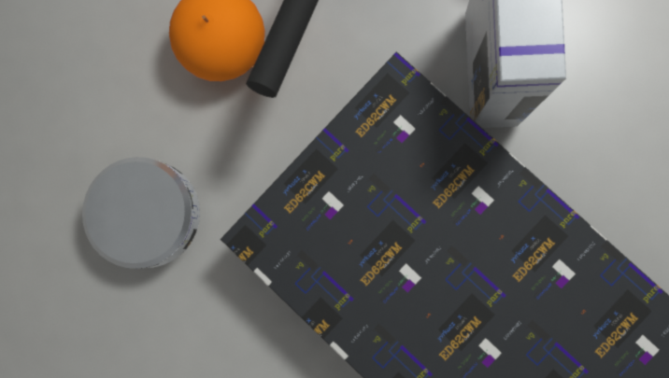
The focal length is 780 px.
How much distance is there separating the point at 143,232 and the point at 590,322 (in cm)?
32.9

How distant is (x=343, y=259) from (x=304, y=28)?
0.16 metres

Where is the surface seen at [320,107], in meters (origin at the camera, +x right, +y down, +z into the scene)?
(-0.012, -0.065, 0.622)

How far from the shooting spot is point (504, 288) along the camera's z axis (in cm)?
54.3

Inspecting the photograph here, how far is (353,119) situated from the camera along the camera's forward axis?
560mm

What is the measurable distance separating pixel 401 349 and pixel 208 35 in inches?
10.35

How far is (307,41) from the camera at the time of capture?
627mm

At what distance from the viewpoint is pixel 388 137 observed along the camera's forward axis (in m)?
0.56

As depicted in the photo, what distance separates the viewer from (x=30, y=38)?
644 millimetres

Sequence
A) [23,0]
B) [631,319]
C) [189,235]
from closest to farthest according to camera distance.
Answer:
[631,319], [189,235], [23,0]

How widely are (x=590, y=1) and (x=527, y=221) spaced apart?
19.4 cm

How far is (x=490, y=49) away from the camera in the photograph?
47.9 centimetres

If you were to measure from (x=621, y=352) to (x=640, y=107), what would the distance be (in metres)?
0.19

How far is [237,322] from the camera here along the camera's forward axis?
61.3cm

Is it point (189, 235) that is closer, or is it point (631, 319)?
point (631, 319)

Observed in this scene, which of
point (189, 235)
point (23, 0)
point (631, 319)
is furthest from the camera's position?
point (23, 0)

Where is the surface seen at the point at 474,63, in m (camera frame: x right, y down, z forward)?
(0.101, -0.092, 0.568)

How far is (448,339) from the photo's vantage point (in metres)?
0.54

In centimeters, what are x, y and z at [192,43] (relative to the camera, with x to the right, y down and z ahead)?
(-10.4, -10.6, 56.8)

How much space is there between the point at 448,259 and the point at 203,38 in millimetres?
236

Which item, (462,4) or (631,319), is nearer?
(631,319)

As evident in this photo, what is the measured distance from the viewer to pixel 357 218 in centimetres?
55.4
